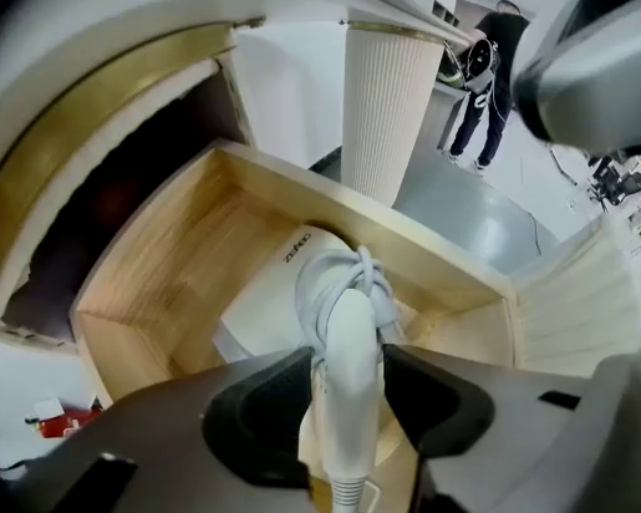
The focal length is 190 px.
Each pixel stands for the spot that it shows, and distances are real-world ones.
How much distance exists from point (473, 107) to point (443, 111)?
0.346 meters

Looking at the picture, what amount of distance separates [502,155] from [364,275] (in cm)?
274.6

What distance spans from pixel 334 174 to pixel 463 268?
100.9 centimetres

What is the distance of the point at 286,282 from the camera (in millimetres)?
115

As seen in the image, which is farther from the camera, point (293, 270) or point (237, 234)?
point (237, 234)

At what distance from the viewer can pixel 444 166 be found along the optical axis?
1.076m

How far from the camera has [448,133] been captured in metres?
1.288

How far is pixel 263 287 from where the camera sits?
11.5 centimetres

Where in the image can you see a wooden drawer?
(158,275)

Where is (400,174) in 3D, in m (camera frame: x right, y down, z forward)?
(0.330, -0.349, 0.711)

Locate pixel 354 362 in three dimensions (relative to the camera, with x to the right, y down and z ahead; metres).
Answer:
(0.017, 0.058, 0.093)

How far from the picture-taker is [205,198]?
0.183m

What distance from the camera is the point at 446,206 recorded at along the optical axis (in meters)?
0.936

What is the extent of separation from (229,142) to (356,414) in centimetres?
23.4

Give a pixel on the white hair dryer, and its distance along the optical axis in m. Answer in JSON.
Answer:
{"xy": [319, 275], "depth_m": 0.115}

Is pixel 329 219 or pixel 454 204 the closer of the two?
pixel 329 219

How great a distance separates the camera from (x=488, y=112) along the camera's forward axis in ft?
2.884

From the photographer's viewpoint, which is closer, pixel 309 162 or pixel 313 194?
pixel 313 194

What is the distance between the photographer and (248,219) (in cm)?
21.4
